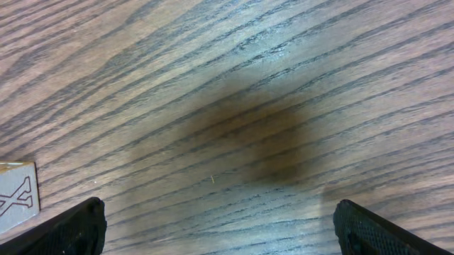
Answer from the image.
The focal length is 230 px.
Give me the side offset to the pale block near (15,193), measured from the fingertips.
10.9 centimeters to the left.
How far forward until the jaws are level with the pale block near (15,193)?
2.1 centimeters.
